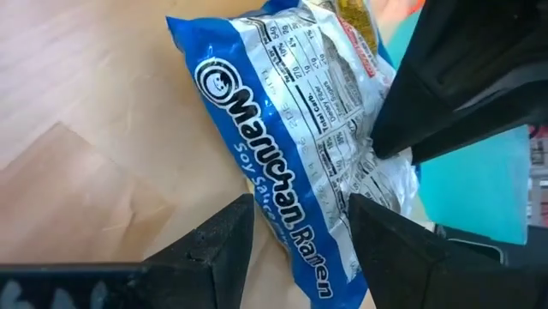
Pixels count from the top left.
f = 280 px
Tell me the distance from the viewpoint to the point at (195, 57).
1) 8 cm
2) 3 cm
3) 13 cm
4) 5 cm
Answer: 1)
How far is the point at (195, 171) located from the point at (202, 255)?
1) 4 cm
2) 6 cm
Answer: 1)
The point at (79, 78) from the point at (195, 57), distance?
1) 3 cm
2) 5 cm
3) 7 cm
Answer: 1)
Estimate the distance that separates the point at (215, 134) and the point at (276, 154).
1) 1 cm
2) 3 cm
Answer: 2)
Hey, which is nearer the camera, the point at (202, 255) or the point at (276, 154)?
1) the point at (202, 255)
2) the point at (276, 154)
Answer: 1)
